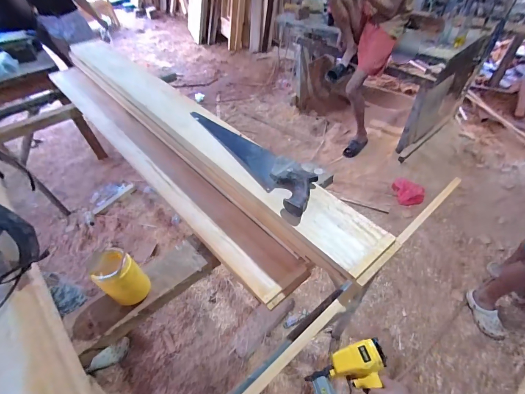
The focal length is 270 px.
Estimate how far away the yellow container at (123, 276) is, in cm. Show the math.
Opposite edges: (97, 254), (143, 300)
Real span ~ 16.3 cm
Span in pixels = sqrt((143 - 97)**2 + (300 - 254)**2) = 65 px
Depth = focal length * real span / span in pixels = 270 * 16.3 / 65 = 67.7 cm
